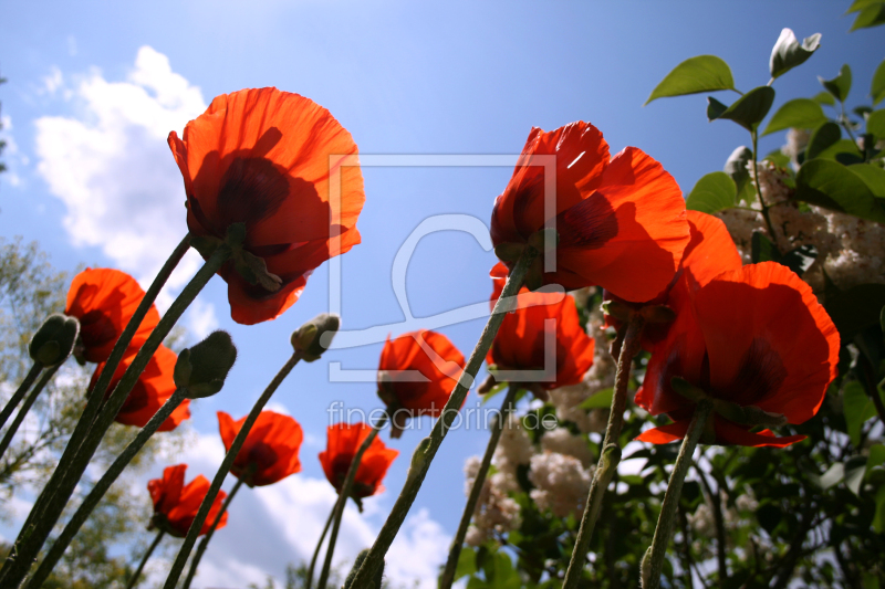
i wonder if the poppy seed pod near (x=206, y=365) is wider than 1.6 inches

no

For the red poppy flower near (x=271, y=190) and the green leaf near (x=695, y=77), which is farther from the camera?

the green leaf

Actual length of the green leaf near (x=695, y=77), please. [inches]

around 3.3 inches

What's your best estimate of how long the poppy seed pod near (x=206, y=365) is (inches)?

around 1.4 inches

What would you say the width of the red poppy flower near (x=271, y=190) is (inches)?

around 4.3 inches

